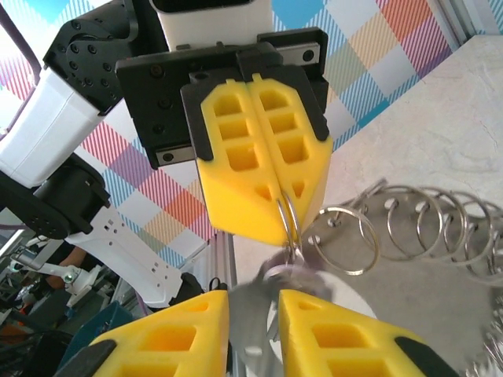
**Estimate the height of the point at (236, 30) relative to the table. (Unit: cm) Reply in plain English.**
It's 36.7 cm up.

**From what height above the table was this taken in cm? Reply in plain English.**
The camera is at 37.5 cm.

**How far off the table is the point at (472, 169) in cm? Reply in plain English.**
Its height is 0.0 cm.

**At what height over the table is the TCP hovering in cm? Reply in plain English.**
I'd estimate 31.4 cm.

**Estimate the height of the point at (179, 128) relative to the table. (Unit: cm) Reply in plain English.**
Its height is 35.4 cm.

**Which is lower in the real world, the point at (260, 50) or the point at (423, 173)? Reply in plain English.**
The point at (423, 173) is lower.

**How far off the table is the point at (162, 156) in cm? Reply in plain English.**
It's 34.9 cm up.

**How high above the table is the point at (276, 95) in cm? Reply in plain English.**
It's 34.1 cm up.

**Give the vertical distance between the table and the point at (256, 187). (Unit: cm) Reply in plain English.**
Its height is 33.1 cm.

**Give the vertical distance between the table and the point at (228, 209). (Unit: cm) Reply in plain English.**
Its height is 33.0 cm.

